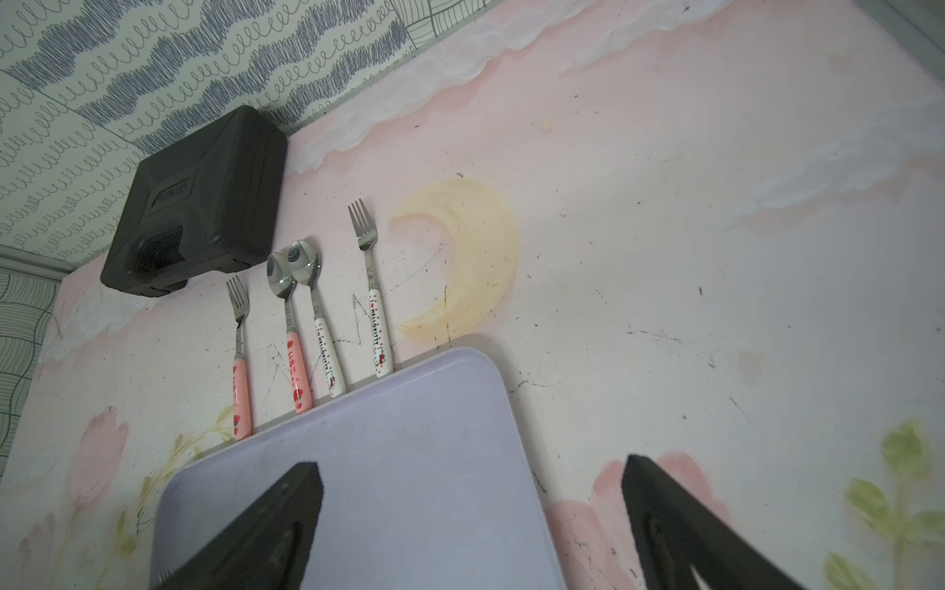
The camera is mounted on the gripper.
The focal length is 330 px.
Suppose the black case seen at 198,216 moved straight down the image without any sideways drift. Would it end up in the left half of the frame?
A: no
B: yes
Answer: B
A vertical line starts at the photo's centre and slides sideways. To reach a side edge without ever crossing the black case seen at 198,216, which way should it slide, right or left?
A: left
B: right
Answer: B
